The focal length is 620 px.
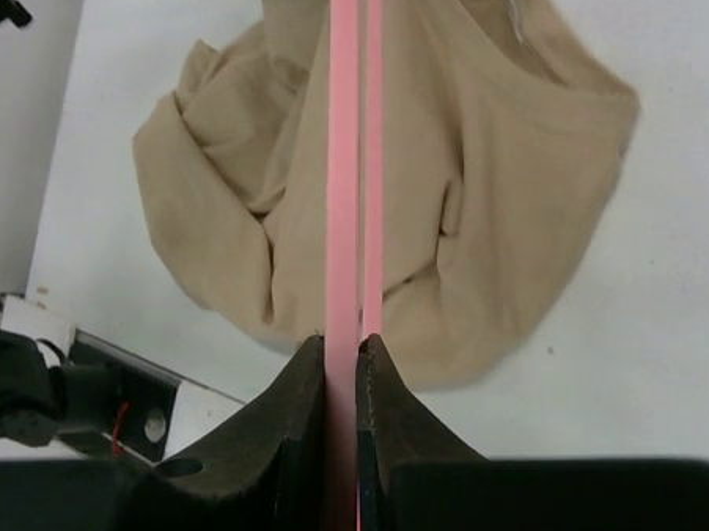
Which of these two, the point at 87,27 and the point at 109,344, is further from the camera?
the point at 87,27

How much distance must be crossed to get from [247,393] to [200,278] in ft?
0.331

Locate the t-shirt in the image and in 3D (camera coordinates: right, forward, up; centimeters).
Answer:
(491,150), at (8.1, 36.8, 6.9)

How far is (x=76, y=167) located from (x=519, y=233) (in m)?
0.578

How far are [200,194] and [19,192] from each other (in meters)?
0.453

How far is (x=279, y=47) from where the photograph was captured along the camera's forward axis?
47.2 centimetres

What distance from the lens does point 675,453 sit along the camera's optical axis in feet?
0.995

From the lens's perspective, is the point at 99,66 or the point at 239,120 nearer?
the point at 239,120

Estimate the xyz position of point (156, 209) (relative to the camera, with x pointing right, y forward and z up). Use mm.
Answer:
(-169, 534, 48)

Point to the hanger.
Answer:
(351,118)

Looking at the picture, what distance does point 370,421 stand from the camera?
90mm

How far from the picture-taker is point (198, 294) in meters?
0.515

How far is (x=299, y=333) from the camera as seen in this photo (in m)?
0.459

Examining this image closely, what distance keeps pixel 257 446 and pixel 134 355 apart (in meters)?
0.576

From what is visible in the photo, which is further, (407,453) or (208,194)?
(208,194)

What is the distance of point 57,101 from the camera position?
826 millimetres

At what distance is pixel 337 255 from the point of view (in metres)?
0.134

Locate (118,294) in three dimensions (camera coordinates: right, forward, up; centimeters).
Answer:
(-24.3, 64.5, -3.0)

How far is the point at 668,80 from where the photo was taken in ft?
1.056
